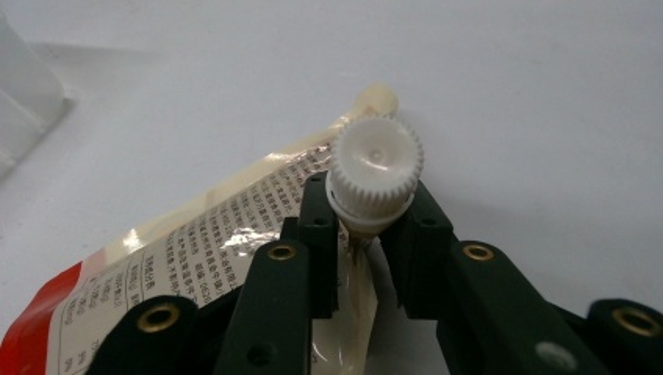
Estimate, in the real 3D scene, the distance from the pouch @ (204,258) to the point at (632,72).
=> 180 millimetres
What's the distance to the pouch @ (204,258) from the camera position?
=> 96 millimetres
Give me the depth of the point at (632,72).
=> 140 millimetres
Find the distance between the point at (286,39) and the camera.
=> 206 millimetres
I want to know how far the point at (338,105) is from the camera.
=> 165 millimetres
please estimate depth for the point at (66,138)
=> 200 millimetres
